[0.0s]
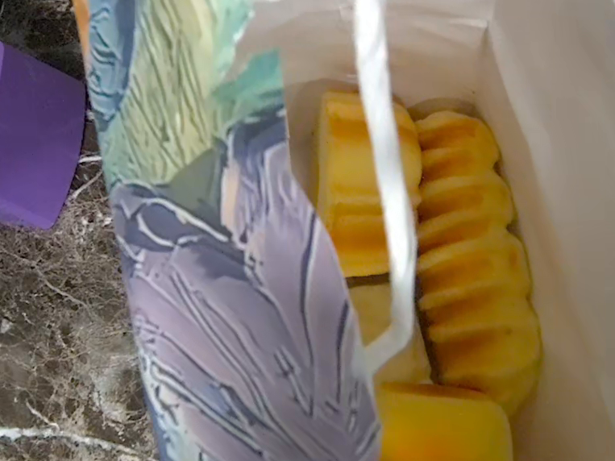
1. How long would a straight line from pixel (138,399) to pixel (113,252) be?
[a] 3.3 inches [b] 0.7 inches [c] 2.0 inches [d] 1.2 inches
[a]
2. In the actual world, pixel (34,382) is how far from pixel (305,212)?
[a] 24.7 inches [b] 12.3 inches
[b]
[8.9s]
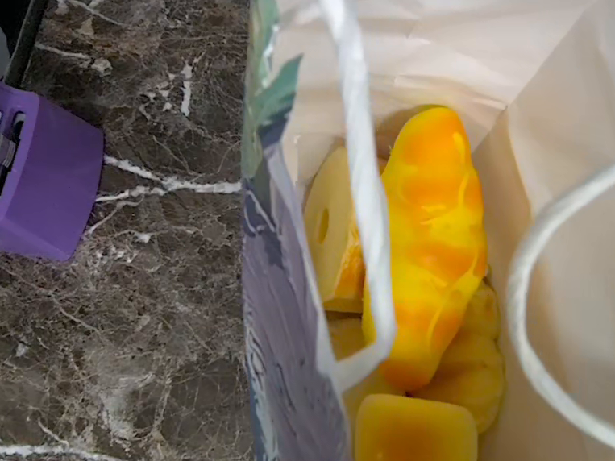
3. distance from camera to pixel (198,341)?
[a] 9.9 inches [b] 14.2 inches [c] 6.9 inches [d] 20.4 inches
[b]
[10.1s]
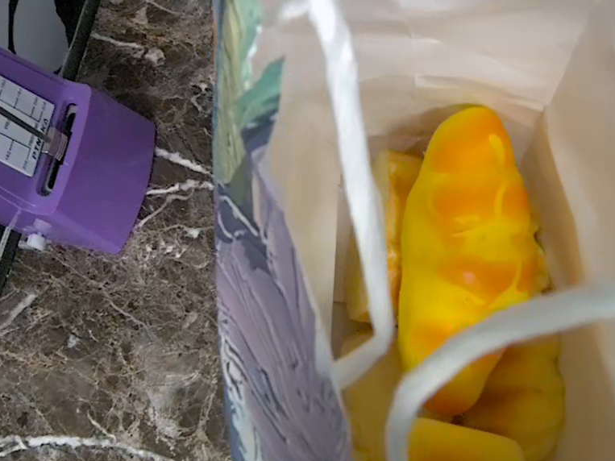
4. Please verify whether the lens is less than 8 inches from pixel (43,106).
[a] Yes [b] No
[b]
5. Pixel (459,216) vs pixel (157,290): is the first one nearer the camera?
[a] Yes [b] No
[a]
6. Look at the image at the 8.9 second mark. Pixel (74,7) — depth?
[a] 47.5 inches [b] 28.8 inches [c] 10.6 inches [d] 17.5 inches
[d]
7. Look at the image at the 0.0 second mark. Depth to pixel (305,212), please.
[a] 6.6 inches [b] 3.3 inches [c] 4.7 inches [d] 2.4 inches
[b]
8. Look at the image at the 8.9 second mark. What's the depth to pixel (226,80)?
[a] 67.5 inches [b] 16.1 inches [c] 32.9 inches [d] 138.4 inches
[b]
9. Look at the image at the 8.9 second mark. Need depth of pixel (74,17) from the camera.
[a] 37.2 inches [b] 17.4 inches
[b]
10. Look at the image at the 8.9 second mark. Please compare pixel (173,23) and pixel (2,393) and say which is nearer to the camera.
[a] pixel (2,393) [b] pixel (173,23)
[a]
